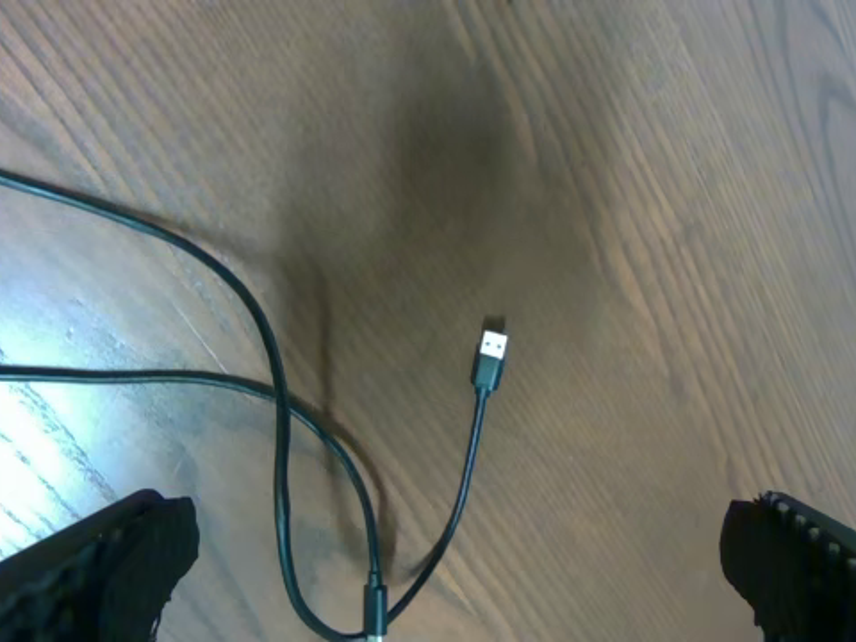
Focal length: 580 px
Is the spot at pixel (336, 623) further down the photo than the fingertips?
Yes
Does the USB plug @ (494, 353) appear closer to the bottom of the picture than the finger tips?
No
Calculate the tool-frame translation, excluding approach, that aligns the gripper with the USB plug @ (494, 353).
1.6 centimeters to the right / 7.4 centimeters down
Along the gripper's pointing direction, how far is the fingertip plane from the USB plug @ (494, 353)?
About 19.0 centimeters
